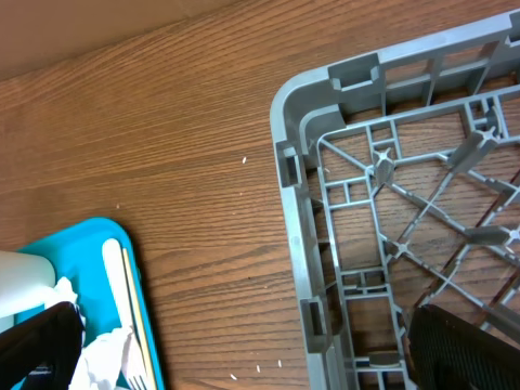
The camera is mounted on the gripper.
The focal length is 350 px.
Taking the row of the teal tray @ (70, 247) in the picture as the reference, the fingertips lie below it.
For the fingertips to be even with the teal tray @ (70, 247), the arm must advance 263 mm.
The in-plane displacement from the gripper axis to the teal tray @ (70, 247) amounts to 200 mm left and 150 mm down.
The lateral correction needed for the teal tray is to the left.
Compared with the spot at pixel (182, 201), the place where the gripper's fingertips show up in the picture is lower.
